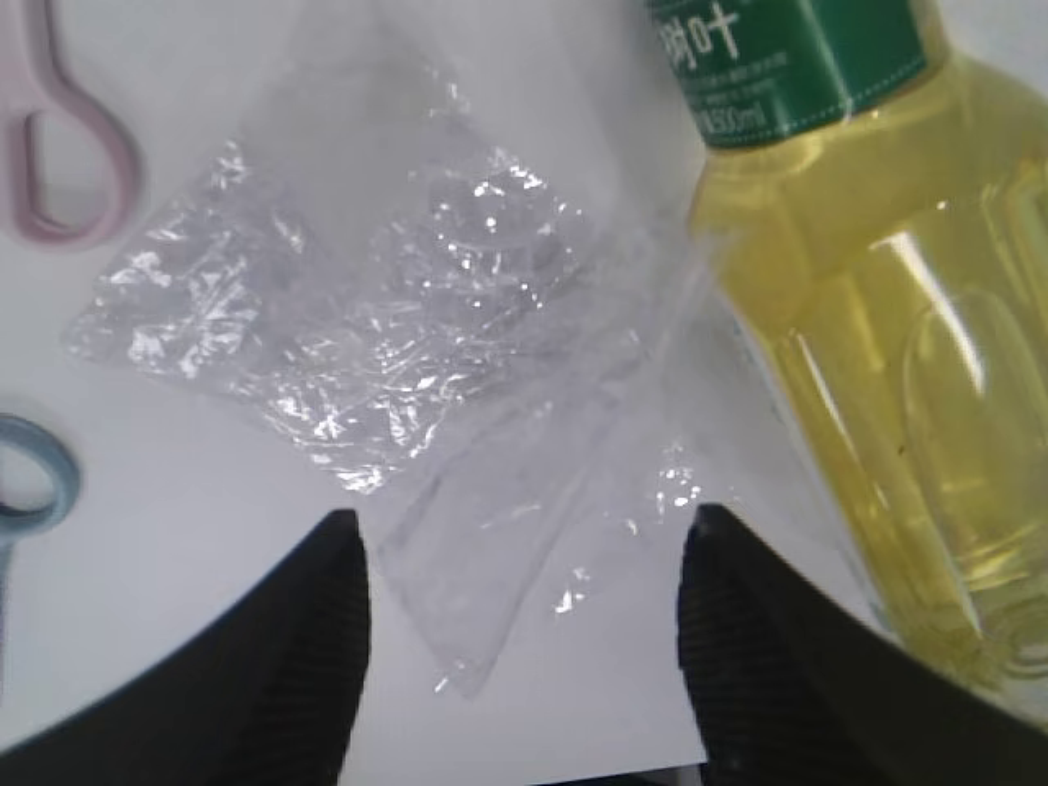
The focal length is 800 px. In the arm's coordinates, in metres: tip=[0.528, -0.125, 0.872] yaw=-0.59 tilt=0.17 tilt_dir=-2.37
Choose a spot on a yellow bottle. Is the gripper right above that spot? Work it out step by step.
Yellow bottle: at (852, 326)
Where the gripper would land: (524, 282)
Error right in the picture ~ 0.053 m
Error up in the picture ~ 0.021 m, after correcting for the viewing angle (in raw pixels, the point is below the landing spot)
Picture right, in the arm's axes = (cos(yaw), sin(yaw)) = (cos(-0.59), sin(-0.59)) = (0.831, -0.556)
Picture up, in the arm's axes = (-sin(yaw), cos(yaw)) = (0.556, 0.831)
Move = error right * picture right + error up * picture up = 0.053 * (0.831, -0.556) + 0.021 * (0.556, 0.831) = (0.056, -0.012) m
Goal = tip + move = (0.528, -0.125) + (0.056, -0.012) = (0.584, -0.137) m
Distance to move = sqrt(0.056**2 + (-0.012)**2) = 0.057 m
Lined up (within 0.02 m)? 0.057 >= 0.02, so no
